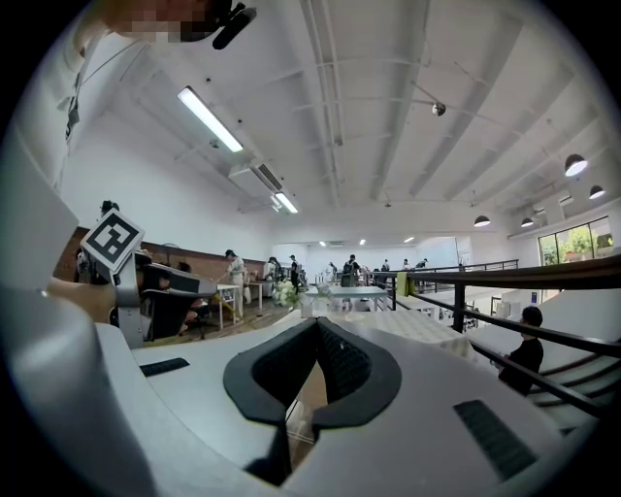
(1) Can you tell me which is farther away, the point at (349, 229) or the point at (362, 129)?
Solution: The point at (349, 229) is more distant.
(2) Tell me the distance from the camera to the point at (366, 171).
Solution: It's about 348 centimetres away.
(3) Which is more close to camera, the point at (332, 215) or the point at (408, 169)?
Solution: The point at (408, 169) is closer to the camera.
(4) The point at (362, 129) is how far from the point at (366, 171)?
Solution: Just about 130 centimetres.
